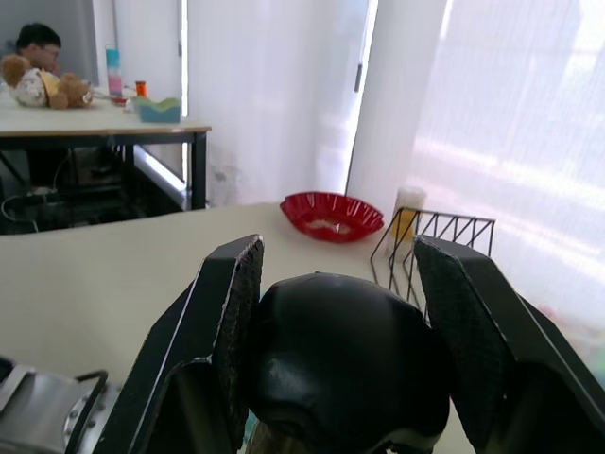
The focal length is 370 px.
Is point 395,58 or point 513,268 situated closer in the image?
point 513,268

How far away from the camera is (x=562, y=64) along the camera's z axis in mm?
660

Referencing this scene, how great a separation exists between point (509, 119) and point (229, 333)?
83.9 centimetres

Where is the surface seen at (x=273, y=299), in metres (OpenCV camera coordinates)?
(-0.007, 0.017, 0.084)

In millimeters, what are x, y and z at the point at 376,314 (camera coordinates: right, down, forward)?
(16, 19, 78)

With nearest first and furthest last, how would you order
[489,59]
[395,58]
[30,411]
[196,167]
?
[30,411]
[489,59]
[395,58]
[196,167]

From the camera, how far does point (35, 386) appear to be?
0.282m

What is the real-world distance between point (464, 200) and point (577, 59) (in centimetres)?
33.0

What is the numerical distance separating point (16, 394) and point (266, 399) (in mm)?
306

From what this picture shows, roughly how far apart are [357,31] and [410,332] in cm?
111.9

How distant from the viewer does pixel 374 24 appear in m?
0.983

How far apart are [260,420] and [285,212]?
794mm

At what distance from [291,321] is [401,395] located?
2.5 centimetres

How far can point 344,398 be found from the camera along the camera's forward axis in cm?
6.5

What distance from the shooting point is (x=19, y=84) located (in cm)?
151.2

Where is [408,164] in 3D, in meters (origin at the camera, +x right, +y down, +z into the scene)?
(0.273, -0.156, 0.952)

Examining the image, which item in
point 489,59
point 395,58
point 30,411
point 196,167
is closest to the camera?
point 30,411

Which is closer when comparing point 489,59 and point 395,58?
point 489,59

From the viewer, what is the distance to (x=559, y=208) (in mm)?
693

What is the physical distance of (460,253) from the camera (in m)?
0.080

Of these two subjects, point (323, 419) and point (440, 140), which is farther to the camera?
point (440, 140)

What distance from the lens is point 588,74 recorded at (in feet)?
2.076

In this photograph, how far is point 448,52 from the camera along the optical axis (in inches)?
32.74
